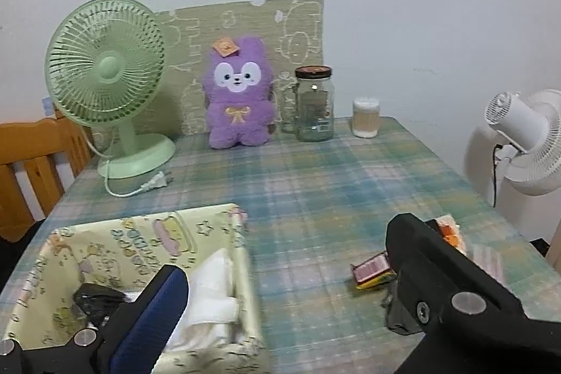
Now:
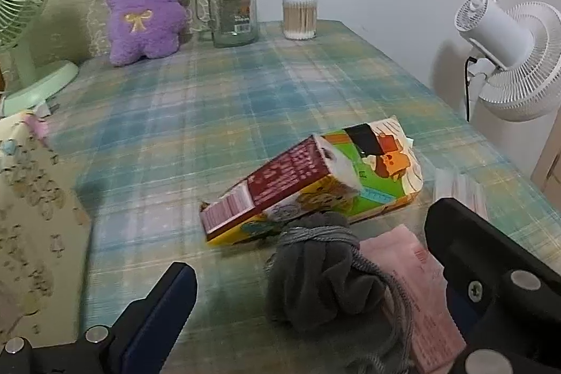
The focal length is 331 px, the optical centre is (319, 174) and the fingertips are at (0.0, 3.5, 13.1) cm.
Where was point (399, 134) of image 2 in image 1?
[452, 224]
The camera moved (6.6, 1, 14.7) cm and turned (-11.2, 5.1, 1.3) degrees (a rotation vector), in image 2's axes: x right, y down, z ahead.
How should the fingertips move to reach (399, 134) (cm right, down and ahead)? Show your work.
In image 1: (452, 224)
Lens distortion: too large to triangulate
Depth by eye ≈ 21.6 cm
Right of the camera ≈ 5.4 cm
Down from the camera ≈ -2.7 cm
Offset = (right, down, depth) - fingertips = (5.4, -2.7, 21.6) - (0.0, 3.5, 13.1) = (5.4, -6.2, 8.5) cm
If I closed now, would that point be between the fingertips? no
